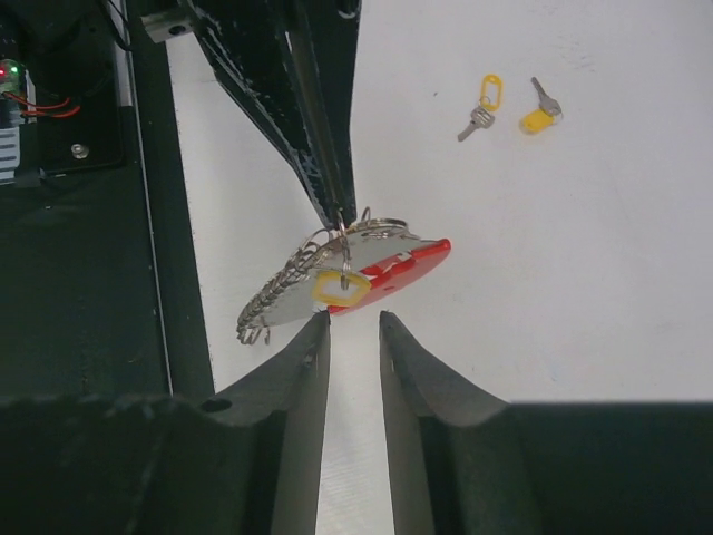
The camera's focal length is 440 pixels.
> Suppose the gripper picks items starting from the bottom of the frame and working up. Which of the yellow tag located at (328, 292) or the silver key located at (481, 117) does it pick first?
the yellow tag
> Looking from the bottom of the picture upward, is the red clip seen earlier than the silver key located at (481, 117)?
yes
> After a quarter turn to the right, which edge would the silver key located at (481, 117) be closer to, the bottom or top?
bottom
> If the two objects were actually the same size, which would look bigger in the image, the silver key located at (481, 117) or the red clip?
the red clip
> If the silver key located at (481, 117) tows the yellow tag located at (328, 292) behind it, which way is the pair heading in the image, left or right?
right
